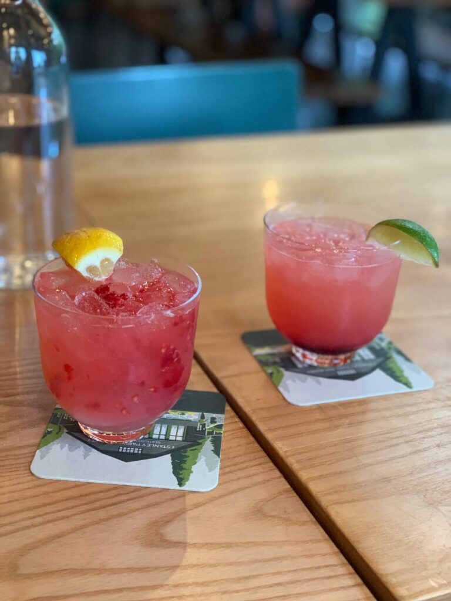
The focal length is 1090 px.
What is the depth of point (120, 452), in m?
0.605
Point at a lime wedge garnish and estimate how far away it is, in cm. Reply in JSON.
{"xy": [406, 240], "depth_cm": 65.1}
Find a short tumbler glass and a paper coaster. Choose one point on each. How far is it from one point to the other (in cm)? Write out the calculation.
Short tumbler glass: pixel (116, 361), depth ≈ 57.8 cm
Paper coaster: pixel (144, 456), depth ≈ 60.2 cm
Difference across the image ≈ 5.6 cm
Depth difference = 60.2 - 57.8 = 2.4 cm
Total distance = √(difference across the image² + depth difference²) = √(5.6² + 2.4²) = 6.1 cm
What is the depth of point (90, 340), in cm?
57.5
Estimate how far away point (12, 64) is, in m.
0.795
